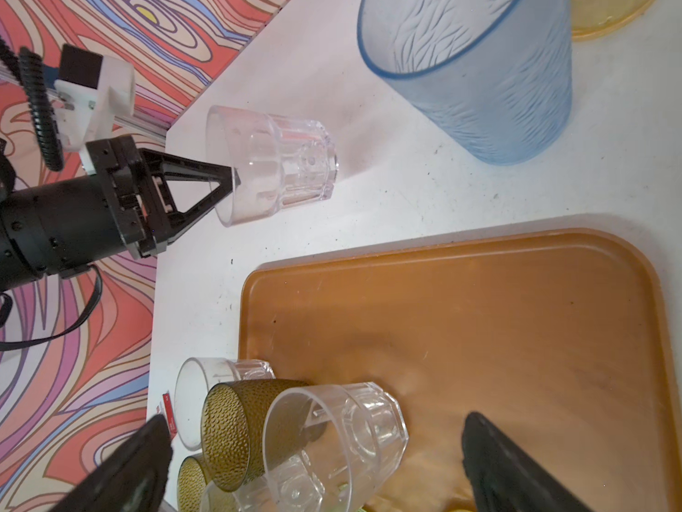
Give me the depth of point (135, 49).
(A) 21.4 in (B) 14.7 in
A
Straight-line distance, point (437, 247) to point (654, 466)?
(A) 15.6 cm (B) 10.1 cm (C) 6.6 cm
A
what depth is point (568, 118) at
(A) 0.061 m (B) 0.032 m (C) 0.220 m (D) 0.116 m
C
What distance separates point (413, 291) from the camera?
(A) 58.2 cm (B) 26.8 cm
B
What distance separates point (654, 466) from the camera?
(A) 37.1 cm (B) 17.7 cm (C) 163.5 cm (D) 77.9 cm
B
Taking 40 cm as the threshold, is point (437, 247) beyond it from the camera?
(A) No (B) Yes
A
